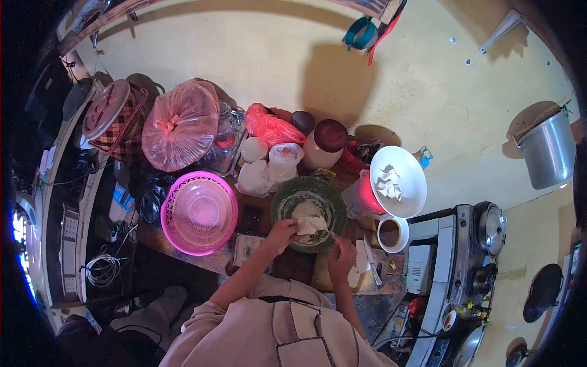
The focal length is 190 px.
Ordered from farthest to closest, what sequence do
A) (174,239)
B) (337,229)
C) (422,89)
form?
(337,229) > (174,239) > (422,89)

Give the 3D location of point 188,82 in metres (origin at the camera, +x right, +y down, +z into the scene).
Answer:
(-0.389, -0.353, 0.495)

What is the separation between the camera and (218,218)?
1.911 feet

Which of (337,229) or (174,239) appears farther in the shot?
(337,229)

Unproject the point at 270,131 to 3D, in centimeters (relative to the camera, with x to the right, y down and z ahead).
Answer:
(-9.4, -16.1, 55.1)

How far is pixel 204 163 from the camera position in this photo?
2.118 ft

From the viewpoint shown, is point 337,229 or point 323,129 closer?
point 323,129

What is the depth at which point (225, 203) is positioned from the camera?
57.5cm

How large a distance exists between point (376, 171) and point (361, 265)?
1.174ft

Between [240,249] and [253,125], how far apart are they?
0.398 metres

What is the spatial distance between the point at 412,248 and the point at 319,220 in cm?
149.9

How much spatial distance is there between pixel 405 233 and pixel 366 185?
344 millimetres

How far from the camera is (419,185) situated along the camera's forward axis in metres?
0.454

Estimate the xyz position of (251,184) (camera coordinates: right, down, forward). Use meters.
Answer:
(-0.147, 0.001, 0.546)

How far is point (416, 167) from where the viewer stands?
1.486 feet

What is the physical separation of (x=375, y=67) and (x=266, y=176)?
455 mm

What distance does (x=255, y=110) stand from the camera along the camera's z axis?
602mm

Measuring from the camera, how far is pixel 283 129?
55.2cm

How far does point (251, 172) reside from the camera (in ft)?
1.804

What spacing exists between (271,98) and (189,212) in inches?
19.48

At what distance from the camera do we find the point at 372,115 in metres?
0.577

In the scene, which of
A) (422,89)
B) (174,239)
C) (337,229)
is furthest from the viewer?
(337,229)
